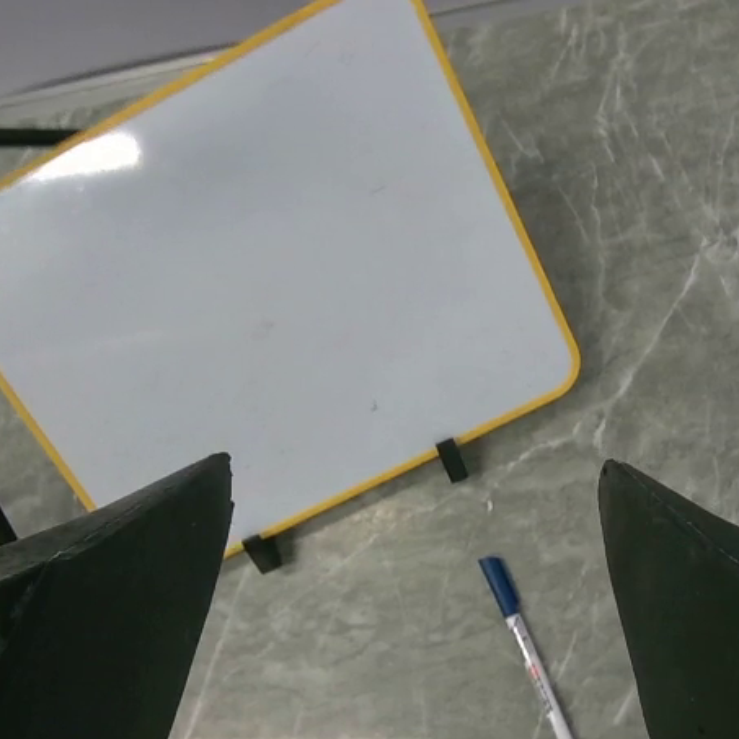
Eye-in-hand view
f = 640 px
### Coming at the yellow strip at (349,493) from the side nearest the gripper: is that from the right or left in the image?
right

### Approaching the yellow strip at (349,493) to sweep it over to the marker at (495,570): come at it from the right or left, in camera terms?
left

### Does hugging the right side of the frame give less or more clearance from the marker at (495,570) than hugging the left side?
less

